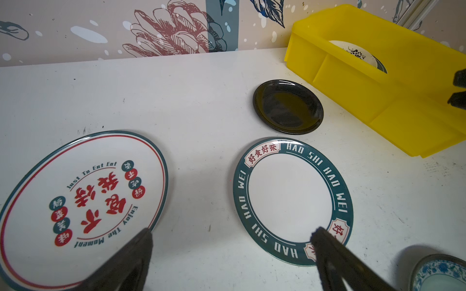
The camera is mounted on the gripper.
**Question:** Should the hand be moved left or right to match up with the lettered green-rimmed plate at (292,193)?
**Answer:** right

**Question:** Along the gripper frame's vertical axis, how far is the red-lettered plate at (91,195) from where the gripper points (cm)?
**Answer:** down by 8.3

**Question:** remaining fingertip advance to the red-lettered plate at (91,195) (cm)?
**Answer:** 12.0

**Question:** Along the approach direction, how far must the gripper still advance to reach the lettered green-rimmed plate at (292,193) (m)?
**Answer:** 0.140

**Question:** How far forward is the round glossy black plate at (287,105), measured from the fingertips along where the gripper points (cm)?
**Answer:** 29.4

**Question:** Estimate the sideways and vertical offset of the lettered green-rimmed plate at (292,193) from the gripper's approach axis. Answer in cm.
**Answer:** right by 10.0, down by 10.1

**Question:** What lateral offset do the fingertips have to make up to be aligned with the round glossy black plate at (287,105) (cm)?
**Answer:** right by 12.7

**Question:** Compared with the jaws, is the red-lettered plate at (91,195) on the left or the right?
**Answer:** left

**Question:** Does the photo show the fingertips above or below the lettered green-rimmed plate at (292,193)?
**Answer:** below

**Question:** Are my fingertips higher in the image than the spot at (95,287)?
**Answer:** yes

